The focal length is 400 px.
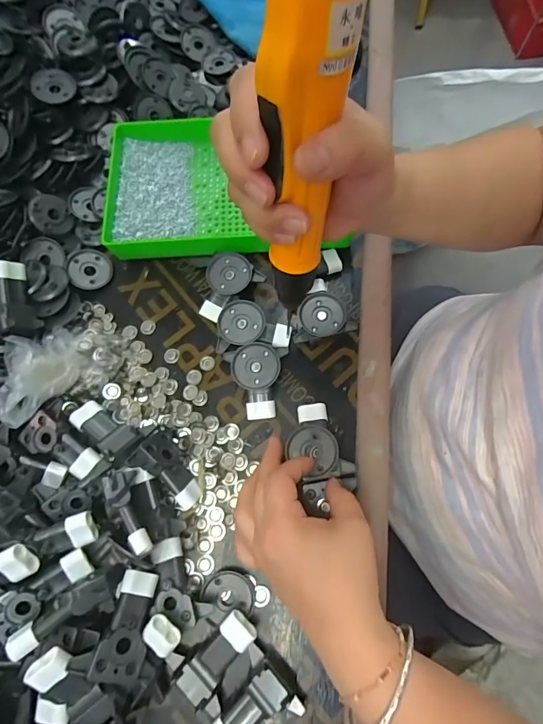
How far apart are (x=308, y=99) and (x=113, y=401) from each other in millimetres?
309

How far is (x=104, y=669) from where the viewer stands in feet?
0.931

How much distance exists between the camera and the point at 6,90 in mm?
422

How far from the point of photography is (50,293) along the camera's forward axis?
399 millimetres

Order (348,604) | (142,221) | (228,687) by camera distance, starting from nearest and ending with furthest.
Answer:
(348,604)
(228,687)
(142,221)

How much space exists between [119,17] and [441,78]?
491 millimetres

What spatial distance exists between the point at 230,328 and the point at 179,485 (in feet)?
0.461

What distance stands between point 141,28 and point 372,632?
2.097 feet

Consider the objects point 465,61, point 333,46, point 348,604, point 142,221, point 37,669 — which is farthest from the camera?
point 465,61

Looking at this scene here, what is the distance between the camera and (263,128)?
0.169 m

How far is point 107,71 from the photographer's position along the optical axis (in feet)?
1.448

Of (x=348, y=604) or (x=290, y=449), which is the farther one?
(x=290, y=449)

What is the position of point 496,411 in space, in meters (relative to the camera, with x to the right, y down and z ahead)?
(0.161, 0.035, 0.276)

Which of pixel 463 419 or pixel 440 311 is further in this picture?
pixel 440 311

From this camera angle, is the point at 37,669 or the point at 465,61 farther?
the point at 465,61

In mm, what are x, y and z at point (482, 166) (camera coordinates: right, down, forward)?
(155, -143, 280)

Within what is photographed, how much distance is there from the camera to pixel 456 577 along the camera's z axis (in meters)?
0.355

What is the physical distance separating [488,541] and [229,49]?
1.961 feet

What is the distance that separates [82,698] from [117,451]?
0.536 feet

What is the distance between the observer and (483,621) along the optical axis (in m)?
0.379

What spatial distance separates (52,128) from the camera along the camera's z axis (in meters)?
0.443

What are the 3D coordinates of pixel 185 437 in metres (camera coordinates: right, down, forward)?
(-0.075, 0.067, 0.370)

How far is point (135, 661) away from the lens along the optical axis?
0.961ft
